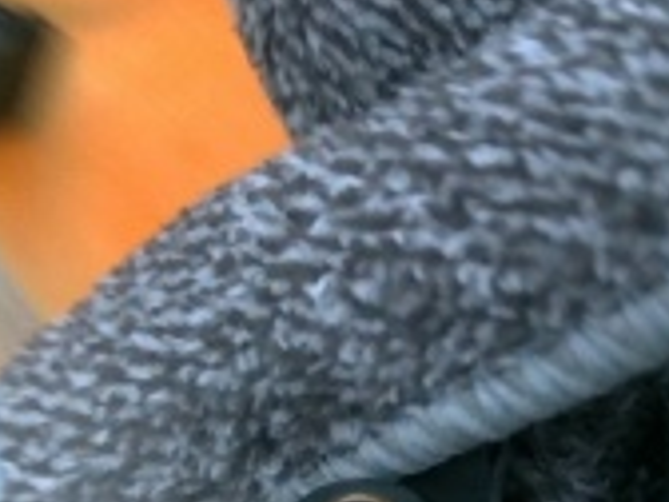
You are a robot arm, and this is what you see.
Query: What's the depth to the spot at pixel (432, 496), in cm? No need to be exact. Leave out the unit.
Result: 7
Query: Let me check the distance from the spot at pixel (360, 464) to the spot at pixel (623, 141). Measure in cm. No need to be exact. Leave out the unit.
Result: 3
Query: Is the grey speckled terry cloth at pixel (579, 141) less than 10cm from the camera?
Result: Yes.
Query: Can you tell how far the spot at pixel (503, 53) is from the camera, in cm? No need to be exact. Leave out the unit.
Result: 7
